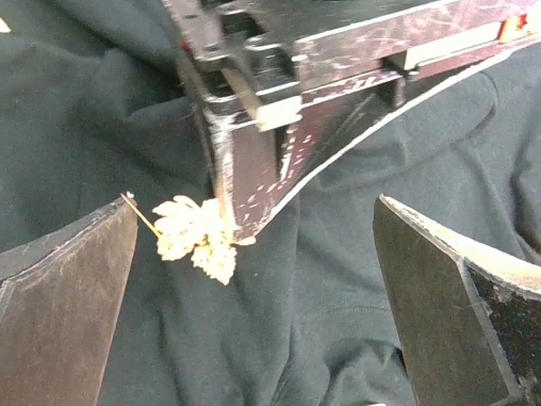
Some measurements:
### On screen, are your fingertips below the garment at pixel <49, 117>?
yes

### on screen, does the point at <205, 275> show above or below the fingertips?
below

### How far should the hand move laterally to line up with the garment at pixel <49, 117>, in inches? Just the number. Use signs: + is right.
-4.1

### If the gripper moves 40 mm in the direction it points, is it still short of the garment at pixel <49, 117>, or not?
yes

